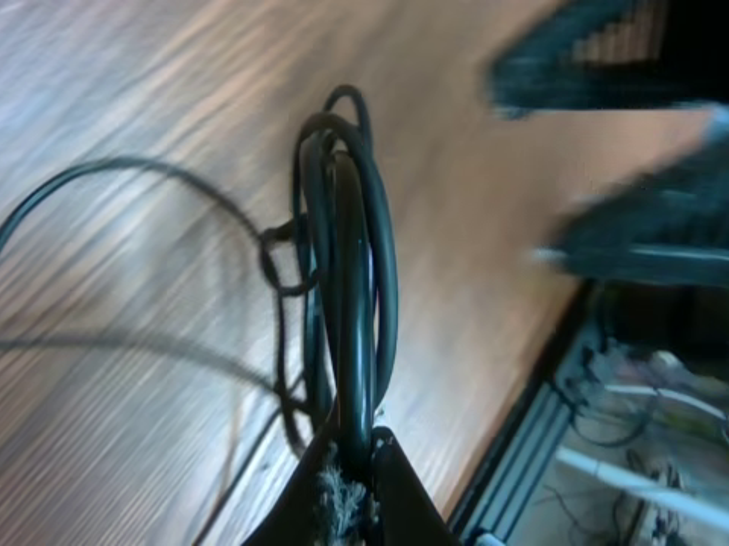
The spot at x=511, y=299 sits 41.4 cm from the camera.
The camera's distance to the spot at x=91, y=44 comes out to 24.0 cm.
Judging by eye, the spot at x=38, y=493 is 24.2 cm from the camera.
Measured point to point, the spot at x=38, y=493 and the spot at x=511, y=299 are 34.4 cm apart.
